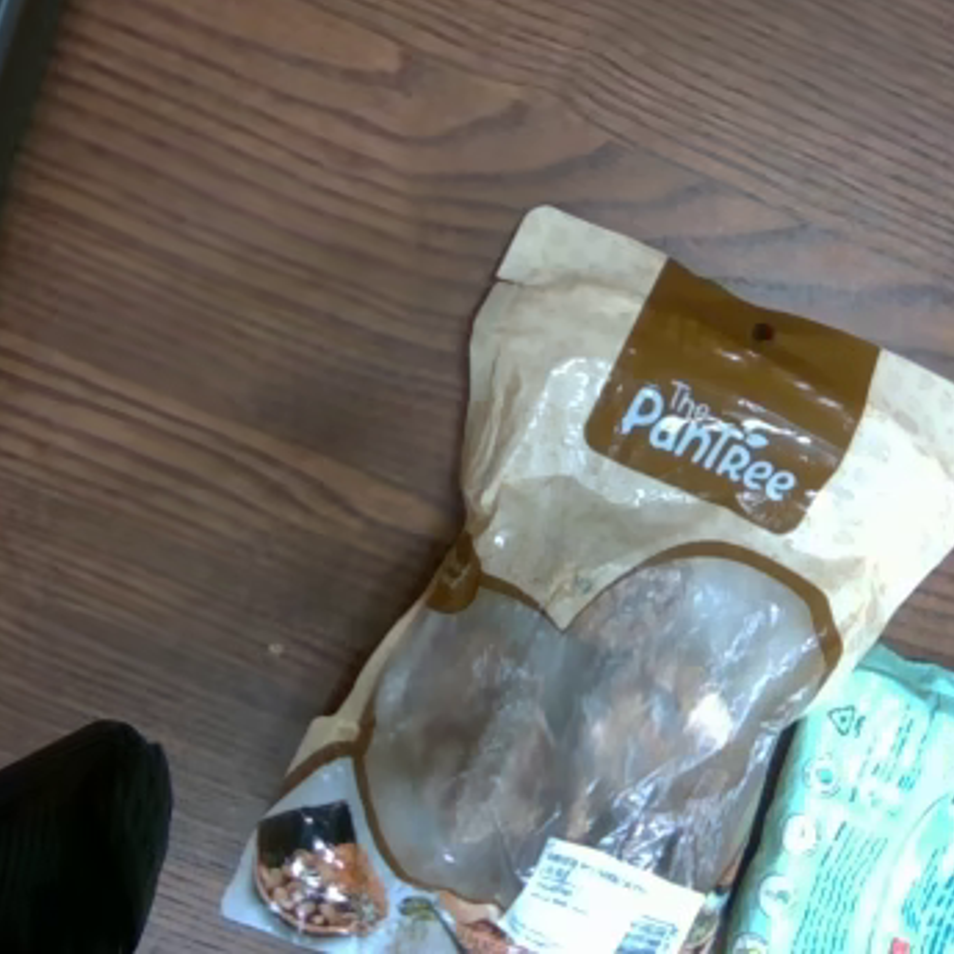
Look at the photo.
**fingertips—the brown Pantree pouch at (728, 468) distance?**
16.4 centimetres

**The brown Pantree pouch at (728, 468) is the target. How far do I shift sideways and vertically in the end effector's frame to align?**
3.9 centimetres to the right, then 4.1 centimetres down

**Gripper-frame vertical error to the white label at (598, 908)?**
14.8 centimetres down

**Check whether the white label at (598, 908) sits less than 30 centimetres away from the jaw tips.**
yes

